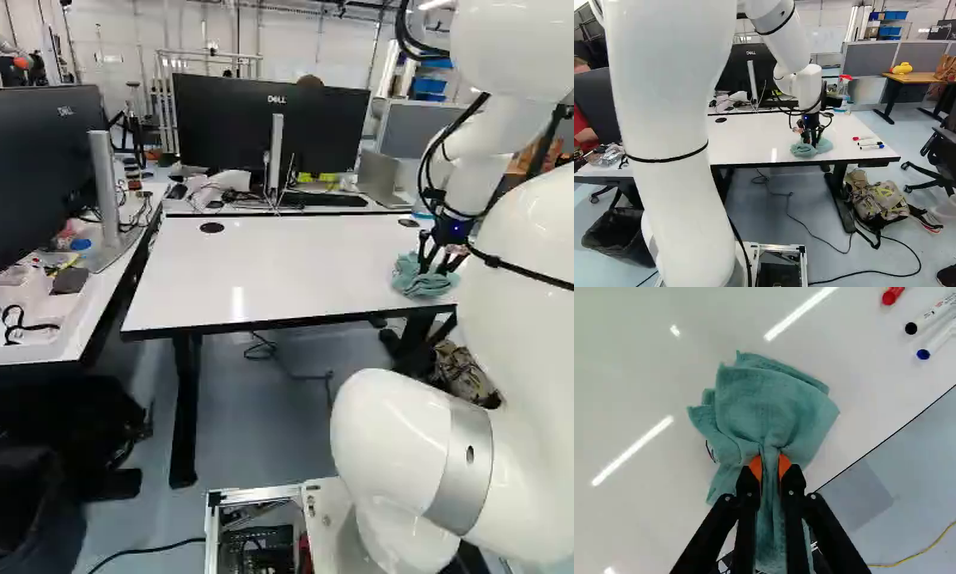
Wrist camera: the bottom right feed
Prompt: Estimate the camera's range to the point at 731,325.
Response: 194 mm

Prompt: What distance is the teal-green cloth towel at 766,410 from the camera at?
Response: 174 mm

Prompt: How far is the point at 918,334 from me, looking through this camera?
Response: 188 mm

Prompt: How far from the camera would you say the point at 888,320 is?
Response: 188 mm

Prompt: the depth at the point at 843,414?
Response: 205 mm

Prompt: Camera distance of the point at 635,531?
Response: 233 mm

